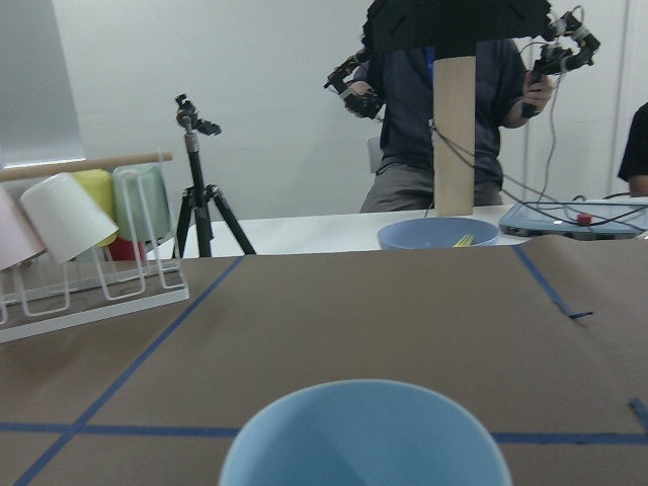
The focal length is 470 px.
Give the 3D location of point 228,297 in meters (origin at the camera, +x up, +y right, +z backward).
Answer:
(-0.062, -0.116, -0.570)

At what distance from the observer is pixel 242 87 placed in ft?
8.219

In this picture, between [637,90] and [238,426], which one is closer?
[238,426]

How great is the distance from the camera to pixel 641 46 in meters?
2.227

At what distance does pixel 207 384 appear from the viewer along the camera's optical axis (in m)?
0.392

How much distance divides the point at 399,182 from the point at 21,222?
1150 millimetres

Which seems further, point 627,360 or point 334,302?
point 334,302

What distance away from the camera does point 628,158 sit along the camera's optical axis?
1.503 metres

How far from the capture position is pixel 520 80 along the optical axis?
151.4cm

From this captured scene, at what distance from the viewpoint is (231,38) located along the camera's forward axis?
8.017ft

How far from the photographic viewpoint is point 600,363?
368mm

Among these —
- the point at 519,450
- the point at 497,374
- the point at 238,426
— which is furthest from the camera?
the point at 497,374

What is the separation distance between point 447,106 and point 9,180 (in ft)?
3.192

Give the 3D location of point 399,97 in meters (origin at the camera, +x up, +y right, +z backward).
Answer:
(0.489, 0.247, -1.554)

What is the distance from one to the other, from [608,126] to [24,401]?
8.796ft

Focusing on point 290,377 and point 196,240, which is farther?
point 196,240

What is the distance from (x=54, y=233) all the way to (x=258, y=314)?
0.234m

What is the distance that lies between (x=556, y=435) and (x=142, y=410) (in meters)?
0.296

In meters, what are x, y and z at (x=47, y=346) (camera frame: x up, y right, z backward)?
(-0.104, -0.286, -0.485)

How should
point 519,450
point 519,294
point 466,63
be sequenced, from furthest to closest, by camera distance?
point 466,63 → point 519,294 → point 519,450

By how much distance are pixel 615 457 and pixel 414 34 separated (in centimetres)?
107.5

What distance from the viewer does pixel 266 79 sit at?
97.61 inches

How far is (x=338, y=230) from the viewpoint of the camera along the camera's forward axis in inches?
47.81
